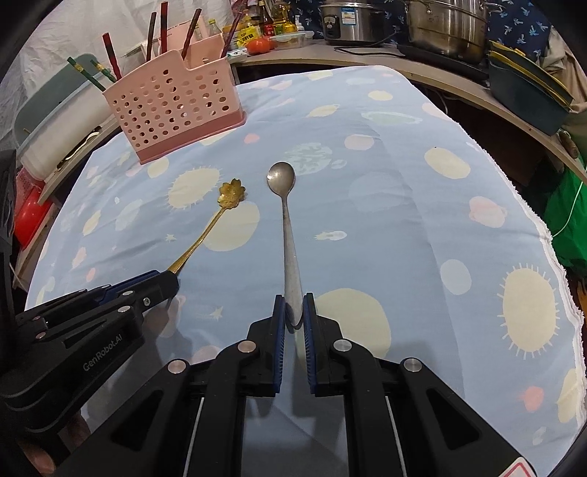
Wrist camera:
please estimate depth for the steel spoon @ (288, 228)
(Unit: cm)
Maybe 16cm.

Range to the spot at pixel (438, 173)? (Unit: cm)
Looks like 16cm.

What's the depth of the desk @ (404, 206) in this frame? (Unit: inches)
Looks like 6in.

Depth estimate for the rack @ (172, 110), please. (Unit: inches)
Maybe 9in.

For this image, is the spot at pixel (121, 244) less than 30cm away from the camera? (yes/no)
yes

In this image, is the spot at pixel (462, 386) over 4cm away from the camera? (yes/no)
yes

